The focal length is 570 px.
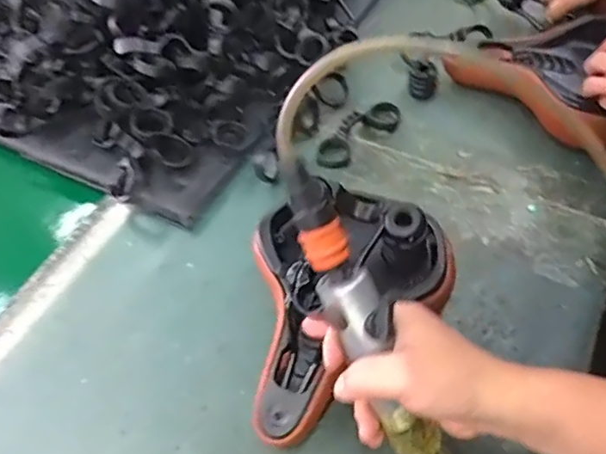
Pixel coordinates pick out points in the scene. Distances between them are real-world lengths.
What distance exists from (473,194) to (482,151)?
71 mm

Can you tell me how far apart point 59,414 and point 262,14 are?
0.50 m

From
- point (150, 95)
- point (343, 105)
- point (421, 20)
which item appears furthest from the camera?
point (421, 20)

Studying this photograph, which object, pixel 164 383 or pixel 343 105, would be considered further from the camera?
pixel 343 105

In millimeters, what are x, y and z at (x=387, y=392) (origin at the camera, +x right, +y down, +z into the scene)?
(55, 107, 357)

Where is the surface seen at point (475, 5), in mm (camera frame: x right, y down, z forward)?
(266, -340, 864)

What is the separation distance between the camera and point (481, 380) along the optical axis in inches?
14.06

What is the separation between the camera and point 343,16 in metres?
0.77

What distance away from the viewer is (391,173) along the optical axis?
0.66m

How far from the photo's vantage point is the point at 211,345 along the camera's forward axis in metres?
0.55

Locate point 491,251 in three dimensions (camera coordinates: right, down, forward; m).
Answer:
(0.199, 0.026, 0.585)

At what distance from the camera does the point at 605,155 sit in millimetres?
628

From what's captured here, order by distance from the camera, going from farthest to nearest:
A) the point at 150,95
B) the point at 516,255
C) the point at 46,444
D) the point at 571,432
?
the point at 150,95 > the point at 516,255 > the point at 46,444 > the point at 571,432

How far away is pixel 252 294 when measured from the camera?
22.89 inches

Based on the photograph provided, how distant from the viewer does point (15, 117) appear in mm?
699

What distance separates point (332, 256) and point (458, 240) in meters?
0.27

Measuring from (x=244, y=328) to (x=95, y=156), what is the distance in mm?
289

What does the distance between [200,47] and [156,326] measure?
1.152 feet

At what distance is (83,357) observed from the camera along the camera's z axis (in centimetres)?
54.6

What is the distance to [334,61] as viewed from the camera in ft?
1.11

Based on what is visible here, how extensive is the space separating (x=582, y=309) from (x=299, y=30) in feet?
1.48

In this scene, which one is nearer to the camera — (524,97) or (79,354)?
(79,354)
